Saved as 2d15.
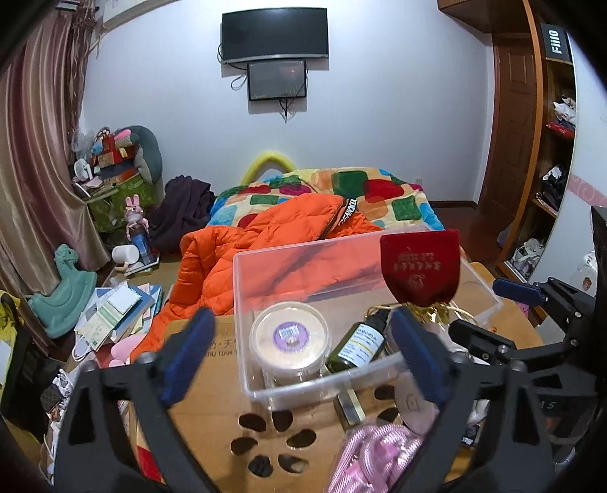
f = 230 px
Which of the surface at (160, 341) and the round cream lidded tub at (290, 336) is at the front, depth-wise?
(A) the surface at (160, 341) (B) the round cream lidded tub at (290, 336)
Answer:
B
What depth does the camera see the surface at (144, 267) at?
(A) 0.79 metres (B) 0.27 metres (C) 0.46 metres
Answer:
A
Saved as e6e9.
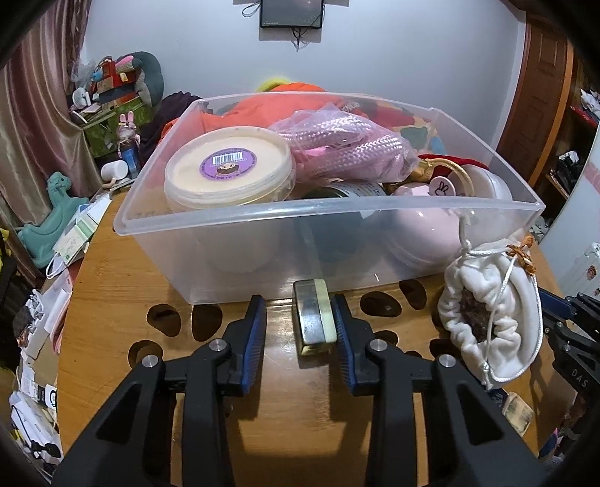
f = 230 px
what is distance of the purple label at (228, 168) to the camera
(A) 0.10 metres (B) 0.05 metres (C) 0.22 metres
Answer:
A
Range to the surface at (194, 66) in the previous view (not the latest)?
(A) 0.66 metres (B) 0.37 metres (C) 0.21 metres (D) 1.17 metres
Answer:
D
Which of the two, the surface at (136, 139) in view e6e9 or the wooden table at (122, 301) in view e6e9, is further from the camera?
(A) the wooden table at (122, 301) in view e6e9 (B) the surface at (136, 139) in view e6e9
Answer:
B
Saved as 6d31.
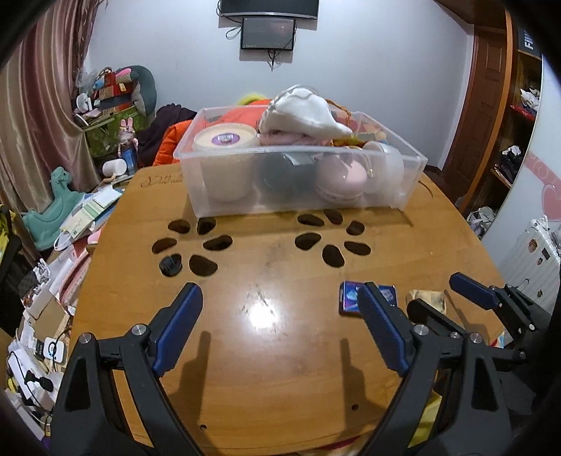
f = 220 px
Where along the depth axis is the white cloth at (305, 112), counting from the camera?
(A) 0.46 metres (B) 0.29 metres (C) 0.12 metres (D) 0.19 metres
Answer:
D
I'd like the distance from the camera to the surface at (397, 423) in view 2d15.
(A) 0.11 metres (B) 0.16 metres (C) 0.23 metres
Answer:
B
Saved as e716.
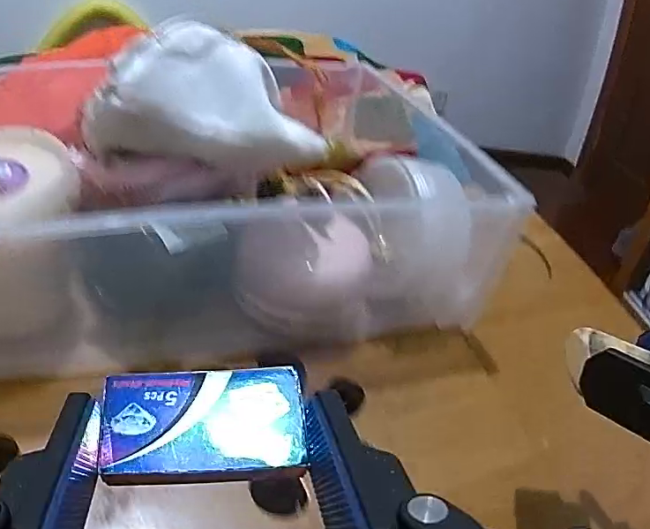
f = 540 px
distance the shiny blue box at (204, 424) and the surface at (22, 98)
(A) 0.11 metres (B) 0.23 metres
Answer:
B
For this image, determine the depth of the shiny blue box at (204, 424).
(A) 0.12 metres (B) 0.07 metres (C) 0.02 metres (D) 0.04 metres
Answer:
A
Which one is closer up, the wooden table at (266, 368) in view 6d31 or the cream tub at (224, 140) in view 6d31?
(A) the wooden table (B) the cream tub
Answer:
A
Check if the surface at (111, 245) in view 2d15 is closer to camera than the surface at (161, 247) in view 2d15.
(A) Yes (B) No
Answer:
B
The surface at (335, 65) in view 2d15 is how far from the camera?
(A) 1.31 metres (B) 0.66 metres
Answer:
A
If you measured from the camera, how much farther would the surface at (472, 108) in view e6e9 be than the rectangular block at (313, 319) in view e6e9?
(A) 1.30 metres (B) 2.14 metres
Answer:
A
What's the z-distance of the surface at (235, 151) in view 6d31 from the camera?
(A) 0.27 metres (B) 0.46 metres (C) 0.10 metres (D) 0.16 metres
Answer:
D
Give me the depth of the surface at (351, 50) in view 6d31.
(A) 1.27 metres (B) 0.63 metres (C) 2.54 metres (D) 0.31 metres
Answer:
A
